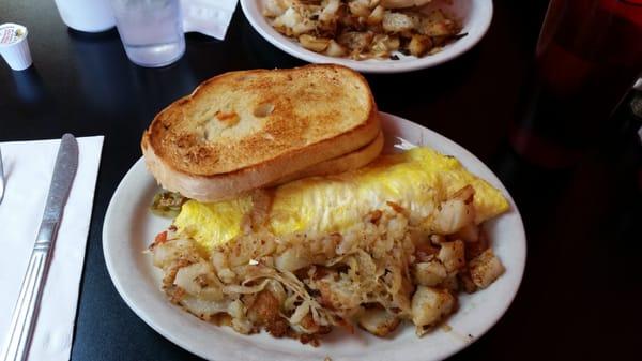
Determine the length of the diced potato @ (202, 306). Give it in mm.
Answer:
29
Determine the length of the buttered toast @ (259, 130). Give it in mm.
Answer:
164
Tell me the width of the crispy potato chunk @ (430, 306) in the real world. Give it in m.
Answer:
0.028
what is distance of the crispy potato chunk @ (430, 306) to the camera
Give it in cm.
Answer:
48.2
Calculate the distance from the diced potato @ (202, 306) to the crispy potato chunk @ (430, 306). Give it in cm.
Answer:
13.9
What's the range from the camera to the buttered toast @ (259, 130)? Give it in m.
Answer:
0.557
